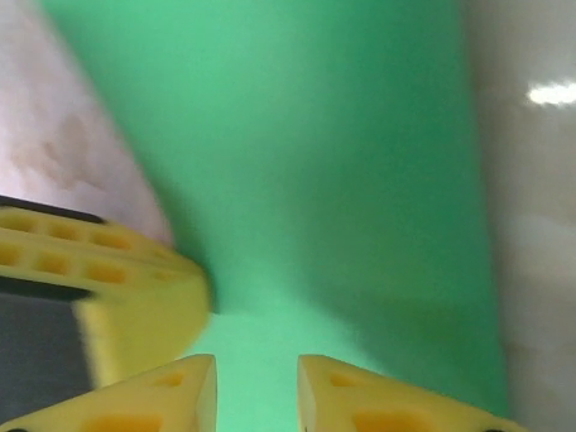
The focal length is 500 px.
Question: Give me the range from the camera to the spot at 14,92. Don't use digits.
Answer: eight inches

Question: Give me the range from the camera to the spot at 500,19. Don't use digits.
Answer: three inches

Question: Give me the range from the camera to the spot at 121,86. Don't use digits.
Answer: six inches

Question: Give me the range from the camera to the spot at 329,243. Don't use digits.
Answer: four inches

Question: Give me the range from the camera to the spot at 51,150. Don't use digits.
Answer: seven inches

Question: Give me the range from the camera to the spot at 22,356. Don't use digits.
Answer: four inches

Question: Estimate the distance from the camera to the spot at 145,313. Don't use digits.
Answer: four inches

